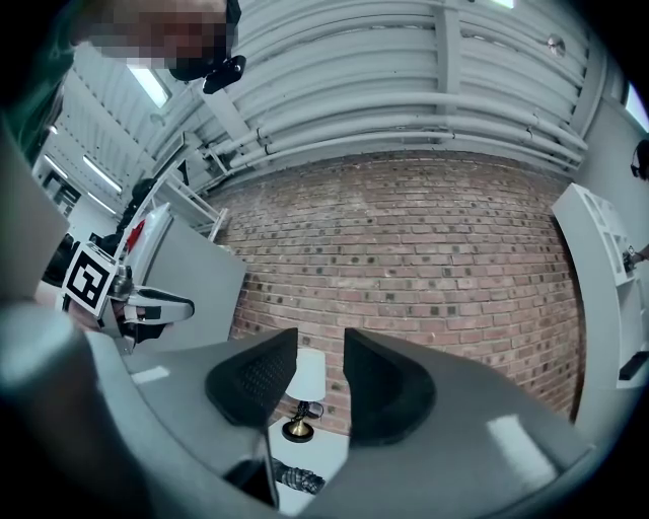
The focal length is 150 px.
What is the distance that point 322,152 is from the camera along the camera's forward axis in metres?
1.233

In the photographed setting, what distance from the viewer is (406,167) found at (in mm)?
912

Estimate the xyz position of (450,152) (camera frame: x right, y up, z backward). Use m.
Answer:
(1.013, 0.793, -0.859)

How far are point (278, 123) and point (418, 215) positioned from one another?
3.801 feet

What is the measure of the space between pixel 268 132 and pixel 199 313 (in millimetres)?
1303

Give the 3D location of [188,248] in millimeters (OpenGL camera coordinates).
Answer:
(-551, 20, -520)

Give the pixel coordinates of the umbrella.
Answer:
(295, 477)

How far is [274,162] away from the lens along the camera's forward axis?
4.700 ft

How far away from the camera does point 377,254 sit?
724mm

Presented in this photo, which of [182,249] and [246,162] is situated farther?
[246,162]

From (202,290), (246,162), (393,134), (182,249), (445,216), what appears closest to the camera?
(182,249)

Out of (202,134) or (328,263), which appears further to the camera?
(202,134)

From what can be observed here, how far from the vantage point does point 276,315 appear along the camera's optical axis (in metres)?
0.747

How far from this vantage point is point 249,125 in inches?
49.19

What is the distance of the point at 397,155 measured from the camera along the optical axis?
39.13 inches

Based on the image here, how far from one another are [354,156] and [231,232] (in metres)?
1.198

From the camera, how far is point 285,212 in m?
1.063

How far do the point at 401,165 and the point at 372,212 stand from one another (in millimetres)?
485
